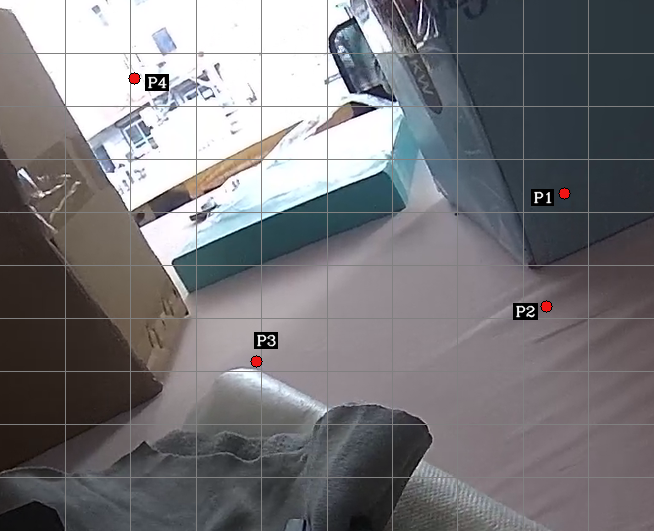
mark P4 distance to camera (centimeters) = 335.9
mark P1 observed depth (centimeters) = 28.9
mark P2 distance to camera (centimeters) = 26.8
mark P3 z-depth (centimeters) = 35.4
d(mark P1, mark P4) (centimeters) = 345.0
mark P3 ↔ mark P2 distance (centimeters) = 16.5
